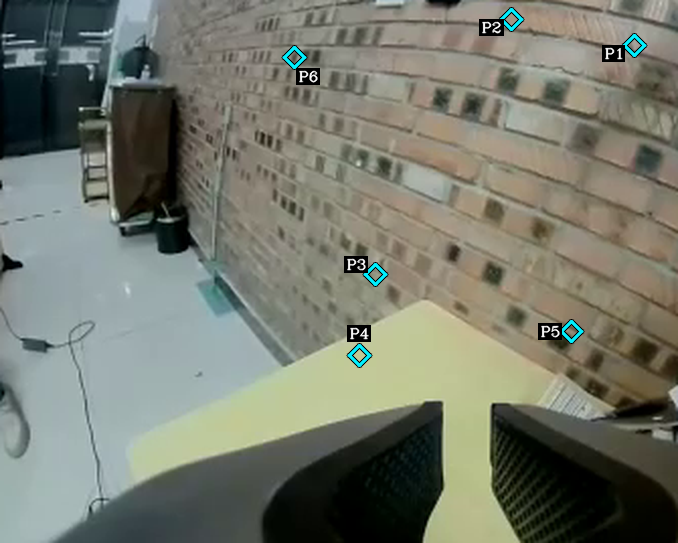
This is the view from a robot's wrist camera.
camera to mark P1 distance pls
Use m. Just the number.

0.242

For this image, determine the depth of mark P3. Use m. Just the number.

0.819

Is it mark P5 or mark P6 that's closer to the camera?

mark P5

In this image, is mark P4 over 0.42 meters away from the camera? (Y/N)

Y

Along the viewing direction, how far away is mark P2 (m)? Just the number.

0.388

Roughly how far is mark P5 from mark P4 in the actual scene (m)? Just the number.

0.390

